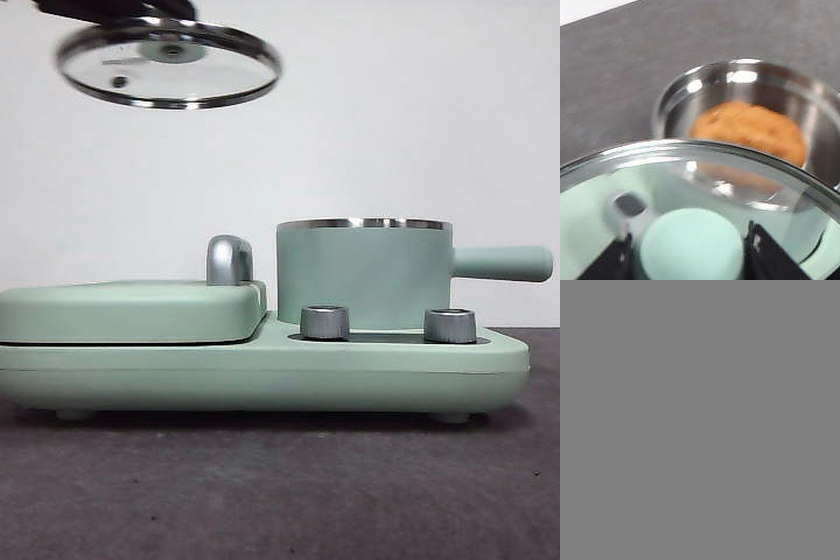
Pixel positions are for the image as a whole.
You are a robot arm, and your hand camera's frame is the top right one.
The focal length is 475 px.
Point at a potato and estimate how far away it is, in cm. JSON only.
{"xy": [749, 130], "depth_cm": 36.3}
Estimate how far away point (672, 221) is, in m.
0.123
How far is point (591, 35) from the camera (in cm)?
68.3
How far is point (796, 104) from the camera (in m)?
0.413
